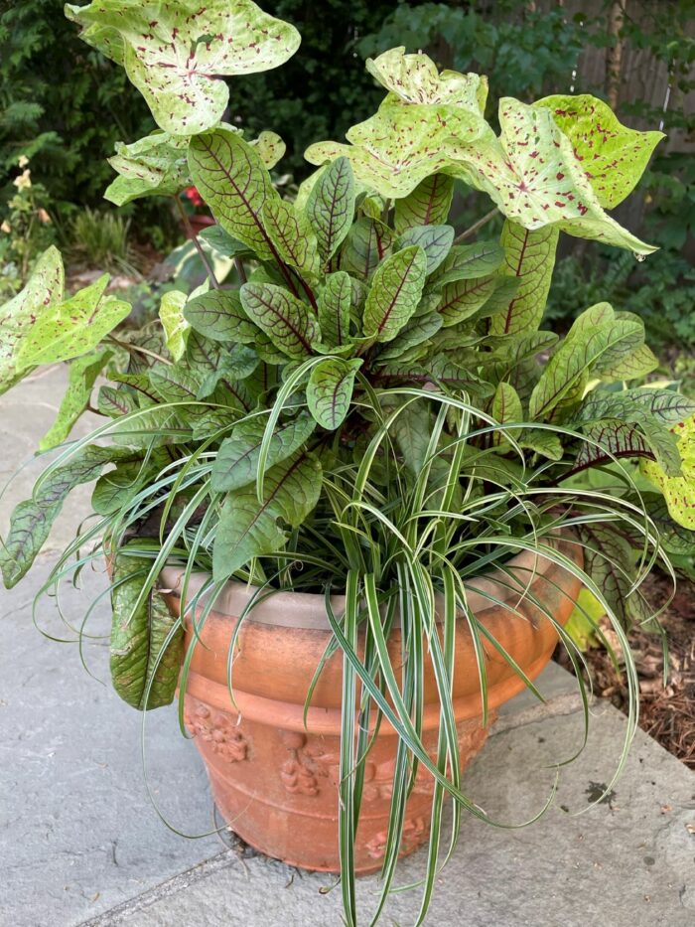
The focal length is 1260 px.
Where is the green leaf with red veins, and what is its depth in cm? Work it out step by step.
Location: (538, 177)
Endpoints: (485, 137), (649, 252)
Span in pixels = sqrt((649 - 485)**2 + (252 - 137)**2) = 200 px
Physical span ~ 18.0 cm
Distance from the camera = focal length * physical span / span in pixels = 1260 * 18.0 / 200 = 113.4 cm
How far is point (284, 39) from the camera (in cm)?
111.2
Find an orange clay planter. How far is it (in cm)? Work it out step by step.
Location: (305, 760)
Endpoints: (209, 766), (570, 611)
Span in pixels = sqrt((570 - 209)**2 + (766 - 611)**2) = 393 px
Physical span ~ 39.1 cm
Distance from the camera = focal length * physical span / span in pixels = 1260 * 39.1 / 393 = 125.4 cm
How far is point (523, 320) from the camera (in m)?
1.33
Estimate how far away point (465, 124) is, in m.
1.11
